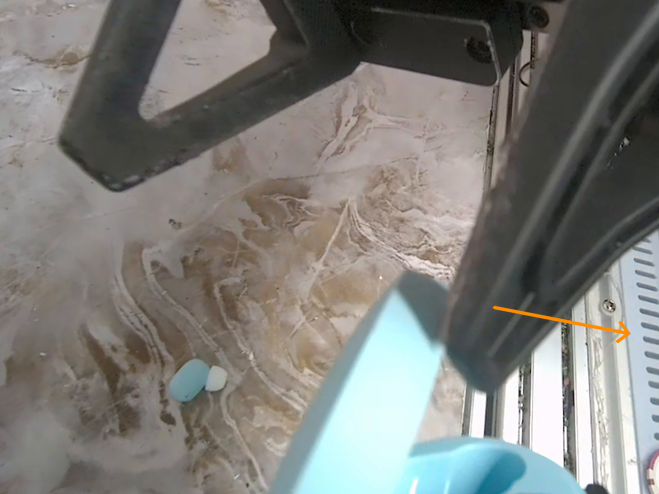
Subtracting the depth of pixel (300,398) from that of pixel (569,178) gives -251 millimetres.
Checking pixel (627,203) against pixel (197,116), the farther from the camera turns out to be pixel (197,116).
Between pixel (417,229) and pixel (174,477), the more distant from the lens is pixel (417,229).
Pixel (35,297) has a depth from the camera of 339 millimetres.
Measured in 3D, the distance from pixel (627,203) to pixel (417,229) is 294 millimetres.
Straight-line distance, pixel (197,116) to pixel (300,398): 208 millimetres.
